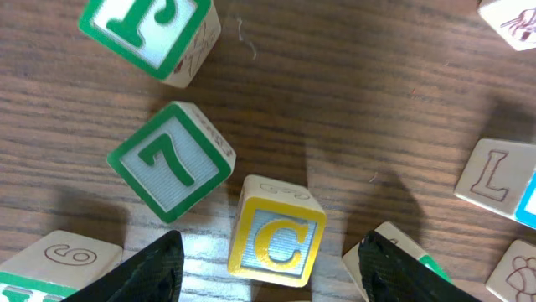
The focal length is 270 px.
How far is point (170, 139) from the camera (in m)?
0.09
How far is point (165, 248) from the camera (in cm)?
8.0
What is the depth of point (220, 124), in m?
0.12
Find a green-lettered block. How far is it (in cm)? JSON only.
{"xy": [173, 160], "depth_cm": 8.6}
